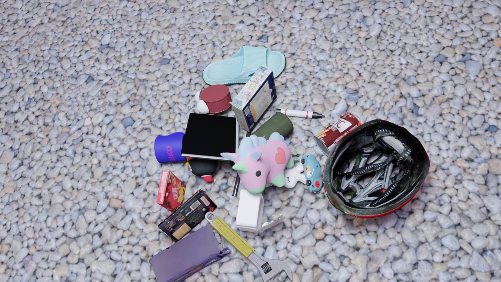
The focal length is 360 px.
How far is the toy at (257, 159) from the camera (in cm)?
91.4
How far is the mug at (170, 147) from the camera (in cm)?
106.9
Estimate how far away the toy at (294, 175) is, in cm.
99.3
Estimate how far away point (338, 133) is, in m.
0.966
